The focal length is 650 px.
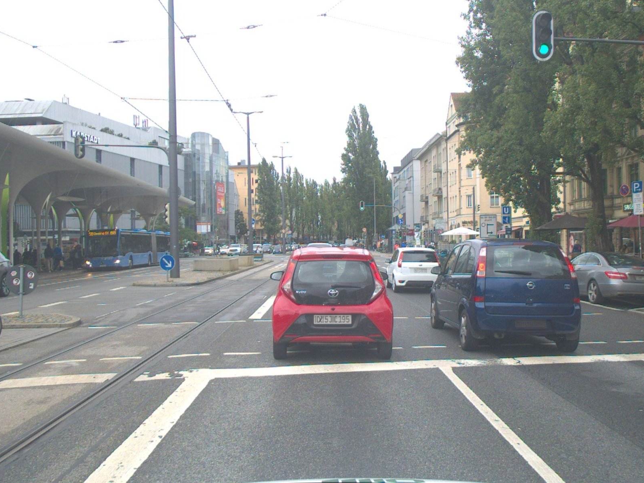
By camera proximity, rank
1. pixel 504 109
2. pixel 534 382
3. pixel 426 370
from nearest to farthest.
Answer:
pixel 534 382 → pixel 426 370 → pixel 504 109

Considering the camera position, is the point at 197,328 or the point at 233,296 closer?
the point at 197,328

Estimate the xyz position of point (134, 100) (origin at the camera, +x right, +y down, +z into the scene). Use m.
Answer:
(-5.73, -4.11, 19.98)

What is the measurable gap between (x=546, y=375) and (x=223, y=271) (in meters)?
29.3

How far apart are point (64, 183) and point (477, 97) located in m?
30.0

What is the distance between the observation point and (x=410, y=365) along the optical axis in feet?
27.2

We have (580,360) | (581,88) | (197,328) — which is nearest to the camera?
(580,360)

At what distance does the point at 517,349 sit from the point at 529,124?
24146 millimetres

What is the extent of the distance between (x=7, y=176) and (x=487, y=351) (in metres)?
35.1

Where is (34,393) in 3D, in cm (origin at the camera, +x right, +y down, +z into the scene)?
(-295, 149, 677)

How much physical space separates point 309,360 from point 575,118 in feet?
64.7

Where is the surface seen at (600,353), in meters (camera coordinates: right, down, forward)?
(4.00, 1.54, 9.24)

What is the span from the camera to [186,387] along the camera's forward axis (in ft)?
22.9

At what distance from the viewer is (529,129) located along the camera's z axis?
30.6 meters

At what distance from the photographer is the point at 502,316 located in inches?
344

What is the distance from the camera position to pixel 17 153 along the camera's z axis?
35525 mm

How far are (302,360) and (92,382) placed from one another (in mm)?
2581

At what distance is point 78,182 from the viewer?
48007 millimetres

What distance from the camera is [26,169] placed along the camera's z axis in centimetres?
3778

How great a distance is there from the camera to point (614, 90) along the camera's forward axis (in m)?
23.5

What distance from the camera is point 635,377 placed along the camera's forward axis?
7.66 meters

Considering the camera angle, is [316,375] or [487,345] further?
[487,345]

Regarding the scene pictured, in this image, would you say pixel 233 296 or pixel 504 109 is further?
pixel 504 109
